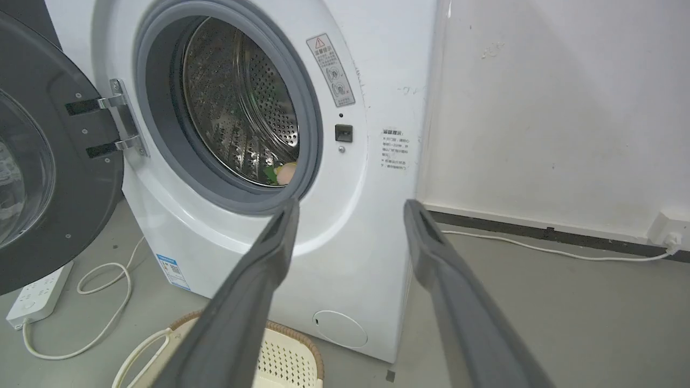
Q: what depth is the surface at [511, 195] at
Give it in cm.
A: approx. 80.4 cm
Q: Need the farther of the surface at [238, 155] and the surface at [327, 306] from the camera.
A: the surface at [238, 155]
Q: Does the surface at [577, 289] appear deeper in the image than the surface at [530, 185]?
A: no
